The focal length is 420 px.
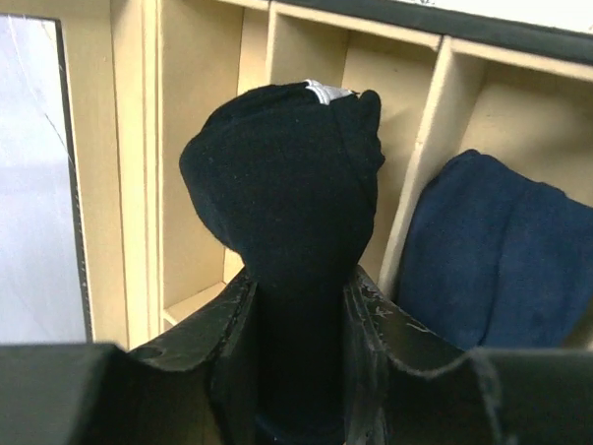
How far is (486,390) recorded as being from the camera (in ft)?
0.105

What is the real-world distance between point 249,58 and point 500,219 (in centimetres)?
13.1

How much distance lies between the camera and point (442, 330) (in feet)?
0.391

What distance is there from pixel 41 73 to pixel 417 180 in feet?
0.552

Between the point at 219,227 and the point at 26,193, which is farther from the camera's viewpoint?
the point at 26,193

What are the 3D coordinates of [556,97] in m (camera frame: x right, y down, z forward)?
(0.079, -0.038, 0.125)

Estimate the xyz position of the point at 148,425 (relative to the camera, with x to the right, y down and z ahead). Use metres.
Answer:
(-0.015, 0.021, 0.044)

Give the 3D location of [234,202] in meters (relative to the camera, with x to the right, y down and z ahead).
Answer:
(-0.017, -0.005, 0.116)

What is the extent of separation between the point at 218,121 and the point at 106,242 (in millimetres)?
130

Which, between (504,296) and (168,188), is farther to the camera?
(168,188)

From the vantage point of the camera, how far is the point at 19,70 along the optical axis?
0.181 metres

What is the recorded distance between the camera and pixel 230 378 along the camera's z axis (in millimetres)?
69

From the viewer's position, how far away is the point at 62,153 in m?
0.207

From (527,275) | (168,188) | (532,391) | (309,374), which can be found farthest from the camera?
(168,188)

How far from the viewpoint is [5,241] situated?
20.4 centimetres

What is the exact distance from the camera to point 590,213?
0.090 m

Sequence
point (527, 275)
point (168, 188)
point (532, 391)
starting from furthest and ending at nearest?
point (168, 188), point (527, 275), point (532, 391)

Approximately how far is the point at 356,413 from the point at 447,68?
0.086 meters

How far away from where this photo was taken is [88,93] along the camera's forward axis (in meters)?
0.185

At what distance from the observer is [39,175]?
205 millimetres

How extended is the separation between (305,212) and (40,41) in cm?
14.4

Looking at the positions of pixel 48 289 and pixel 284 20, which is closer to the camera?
pixel 284 20

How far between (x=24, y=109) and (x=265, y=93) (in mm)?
128
